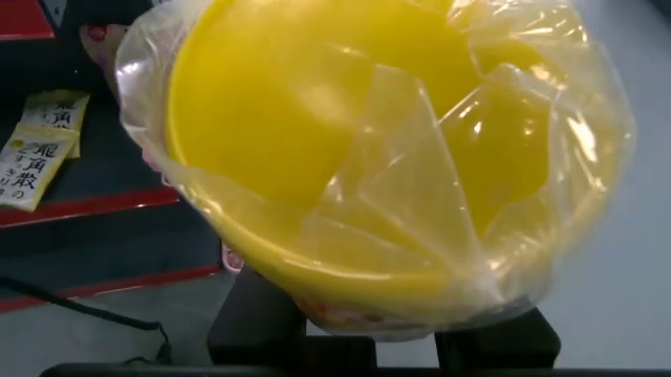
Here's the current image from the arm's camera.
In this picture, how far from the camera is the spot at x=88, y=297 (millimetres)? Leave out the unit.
1067
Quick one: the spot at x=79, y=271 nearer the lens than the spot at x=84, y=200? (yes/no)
No.
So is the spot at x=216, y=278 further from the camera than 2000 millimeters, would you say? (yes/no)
No.
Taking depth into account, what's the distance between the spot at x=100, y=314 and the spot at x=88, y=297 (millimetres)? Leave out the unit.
69
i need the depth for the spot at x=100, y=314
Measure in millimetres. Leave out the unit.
1047
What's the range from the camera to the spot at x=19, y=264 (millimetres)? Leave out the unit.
1004
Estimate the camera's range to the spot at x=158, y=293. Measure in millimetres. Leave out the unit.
1091
